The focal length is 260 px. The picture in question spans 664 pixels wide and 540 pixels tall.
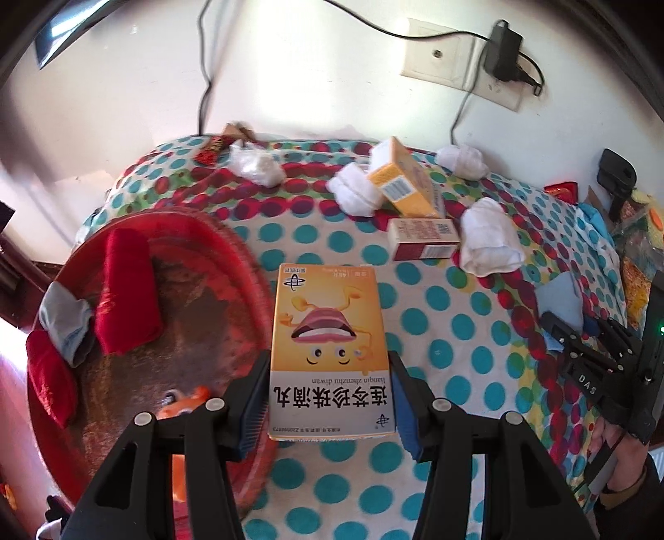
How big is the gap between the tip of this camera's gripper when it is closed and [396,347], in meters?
0.079

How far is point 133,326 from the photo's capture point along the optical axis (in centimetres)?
16.1

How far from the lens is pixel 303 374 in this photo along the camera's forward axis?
0.324 ft

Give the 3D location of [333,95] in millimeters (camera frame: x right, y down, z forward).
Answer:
(8, -252, 268)

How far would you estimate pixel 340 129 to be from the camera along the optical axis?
314 mm

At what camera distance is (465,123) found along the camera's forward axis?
26.4 centimetres

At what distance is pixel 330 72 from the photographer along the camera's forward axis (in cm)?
23.8

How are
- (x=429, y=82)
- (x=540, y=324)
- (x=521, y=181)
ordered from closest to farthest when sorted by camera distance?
(x=540, y=324), (x=429, y=82), (x=521, y=181)

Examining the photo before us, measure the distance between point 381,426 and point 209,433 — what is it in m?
0.065

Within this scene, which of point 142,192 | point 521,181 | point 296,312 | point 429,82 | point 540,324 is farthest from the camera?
point 521,181

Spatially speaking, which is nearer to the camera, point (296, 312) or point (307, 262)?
point (296, 312)

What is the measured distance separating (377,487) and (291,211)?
0.260 m

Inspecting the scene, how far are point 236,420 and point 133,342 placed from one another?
0.532ft

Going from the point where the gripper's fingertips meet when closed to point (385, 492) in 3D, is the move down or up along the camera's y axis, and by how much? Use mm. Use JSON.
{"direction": "down", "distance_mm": 111}

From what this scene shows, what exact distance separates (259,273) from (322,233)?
0.295ft

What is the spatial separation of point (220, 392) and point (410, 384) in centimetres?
14.4

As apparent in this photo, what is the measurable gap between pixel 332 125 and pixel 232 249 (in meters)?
0.246

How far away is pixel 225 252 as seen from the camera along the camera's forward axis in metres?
0.205

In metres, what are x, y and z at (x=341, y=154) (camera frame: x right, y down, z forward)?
(0.018, -0.178, 0.312)

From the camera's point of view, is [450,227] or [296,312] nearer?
[296,312]

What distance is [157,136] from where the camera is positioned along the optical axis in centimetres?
31.7

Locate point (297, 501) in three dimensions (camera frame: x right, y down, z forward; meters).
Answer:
(-0.022, 0.151, 0.130)

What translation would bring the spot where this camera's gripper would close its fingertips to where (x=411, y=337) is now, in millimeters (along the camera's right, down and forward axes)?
(66, 6, 62)

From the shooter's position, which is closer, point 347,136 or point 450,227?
point 450,227

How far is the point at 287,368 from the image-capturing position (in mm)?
100

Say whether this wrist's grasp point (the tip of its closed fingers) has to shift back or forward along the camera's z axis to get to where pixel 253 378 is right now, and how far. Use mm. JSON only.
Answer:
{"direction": "back", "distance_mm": 39}

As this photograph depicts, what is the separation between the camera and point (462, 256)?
0.707 feet
